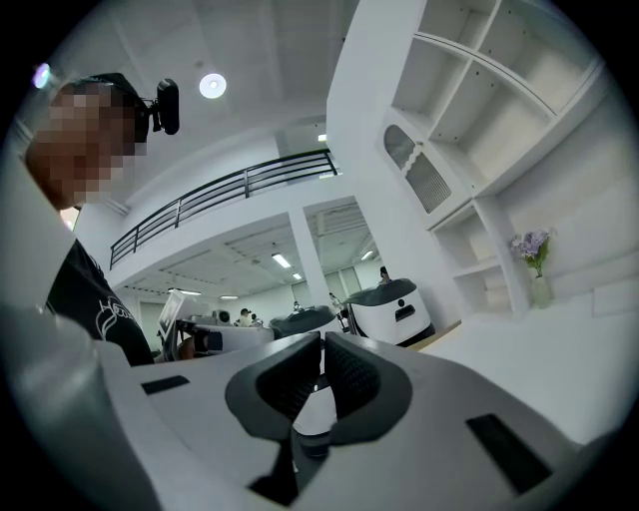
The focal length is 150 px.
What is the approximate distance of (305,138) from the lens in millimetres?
3081

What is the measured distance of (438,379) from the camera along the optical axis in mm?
40

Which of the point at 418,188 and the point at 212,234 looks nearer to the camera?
the point at 418,188

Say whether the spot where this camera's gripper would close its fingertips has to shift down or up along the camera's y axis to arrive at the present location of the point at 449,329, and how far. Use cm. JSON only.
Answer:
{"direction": "down", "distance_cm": 37.8}

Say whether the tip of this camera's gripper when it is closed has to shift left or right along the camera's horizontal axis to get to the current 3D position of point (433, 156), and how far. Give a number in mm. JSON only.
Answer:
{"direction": "right", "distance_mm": 495}

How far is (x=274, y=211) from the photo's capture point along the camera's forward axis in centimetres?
202.0

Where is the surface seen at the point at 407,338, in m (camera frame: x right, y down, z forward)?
(0.601, 0.557, 0.888)

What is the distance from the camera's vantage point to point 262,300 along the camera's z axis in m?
4.67

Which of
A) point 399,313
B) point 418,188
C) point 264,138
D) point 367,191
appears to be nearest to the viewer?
point 418,188

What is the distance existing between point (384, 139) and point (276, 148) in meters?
3.08

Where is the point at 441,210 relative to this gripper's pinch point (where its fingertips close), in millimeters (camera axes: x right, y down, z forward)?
(553, -275, 451)

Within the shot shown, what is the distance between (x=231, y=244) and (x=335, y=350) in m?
3.23

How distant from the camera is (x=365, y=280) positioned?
473.8cm

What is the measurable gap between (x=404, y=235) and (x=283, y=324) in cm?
127.5

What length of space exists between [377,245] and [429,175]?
4.492 ft

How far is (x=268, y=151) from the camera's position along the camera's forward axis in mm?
2825

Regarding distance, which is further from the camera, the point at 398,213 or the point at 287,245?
the point at 287,245

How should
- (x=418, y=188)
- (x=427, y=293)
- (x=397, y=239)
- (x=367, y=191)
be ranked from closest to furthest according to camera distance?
(x=418, y=188) → (x=427, y=293) → (x=397, y=239) → (x=367, y=191)

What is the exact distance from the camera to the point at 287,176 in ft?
8.28

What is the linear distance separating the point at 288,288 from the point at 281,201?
3357mm

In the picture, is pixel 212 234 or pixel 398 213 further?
pixel 212 234

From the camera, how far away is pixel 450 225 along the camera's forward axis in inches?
24.88

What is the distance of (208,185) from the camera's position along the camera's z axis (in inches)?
94.02

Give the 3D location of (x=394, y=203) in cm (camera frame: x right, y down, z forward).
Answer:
(69.6, -52.8, 129.1)

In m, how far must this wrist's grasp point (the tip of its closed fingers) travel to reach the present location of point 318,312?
0.94

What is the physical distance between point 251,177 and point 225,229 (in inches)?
47.07

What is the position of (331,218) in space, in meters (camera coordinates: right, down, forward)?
(0.213, -0.818, 2.944)
